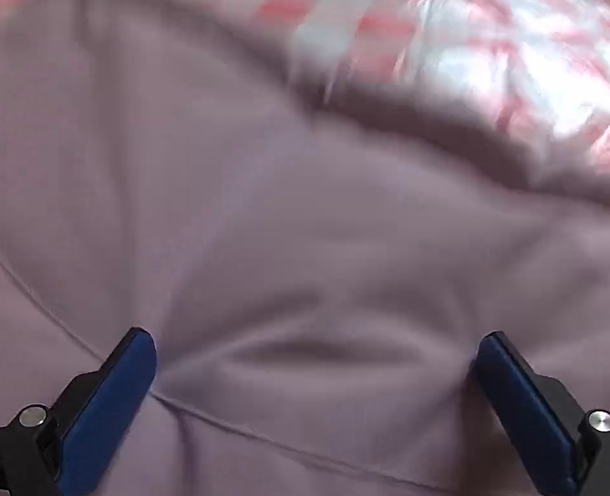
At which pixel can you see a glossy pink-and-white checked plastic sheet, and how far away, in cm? (x=540, y=17), 35.8 cm
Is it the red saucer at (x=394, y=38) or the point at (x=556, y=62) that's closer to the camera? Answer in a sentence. I don't see the red saucer anywhere in the frame.
